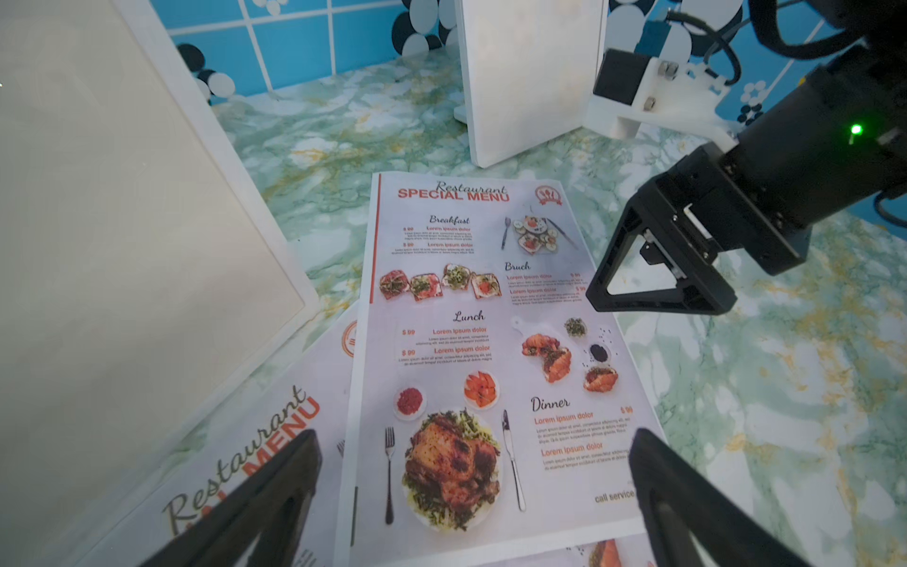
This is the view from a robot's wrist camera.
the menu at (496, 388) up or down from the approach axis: down
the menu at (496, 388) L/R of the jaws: right
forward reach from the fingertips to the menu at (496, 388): 100 millimeters
